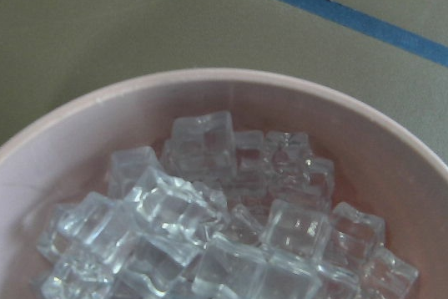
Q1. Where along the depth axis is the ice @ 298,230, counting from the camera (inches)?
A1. 6.7 in.

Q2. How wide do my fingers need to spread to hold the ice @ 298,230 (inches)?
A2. 0.8 in.

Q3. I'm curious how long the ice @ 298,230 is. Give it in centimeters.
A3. 2.8 cm.

